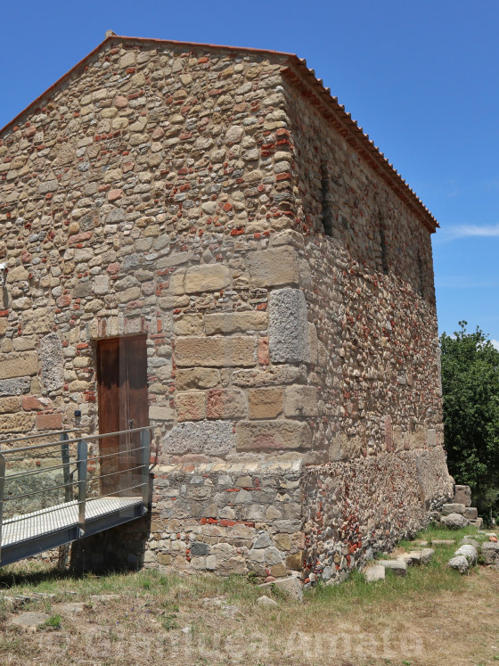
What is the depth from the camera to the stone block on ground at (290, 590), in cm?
730.9
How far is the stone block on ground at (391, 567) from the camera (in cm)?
860.9
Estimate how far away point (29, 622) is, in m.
5.816
